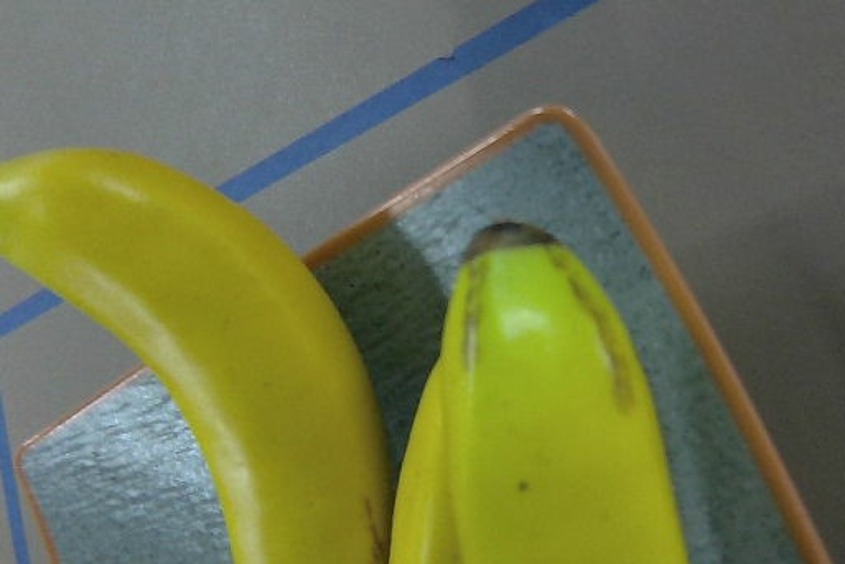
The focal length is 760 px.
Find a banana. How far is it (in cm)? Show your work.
Location: (562, 492)
Edge pixels: (449, 479), (662, 442)
Apparent size = √((662 − 449)² + (479 − 442)²) = 216 px
Actual size ≈ 3.4 cm
Depth = focal length × actual size ÷ apparent size = 760 × 3.4 ÷ 216 = 12.0 cm
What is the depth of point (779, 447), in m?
0.197
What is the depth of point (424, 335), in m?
0.185
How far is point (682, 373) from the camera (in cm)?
15.0
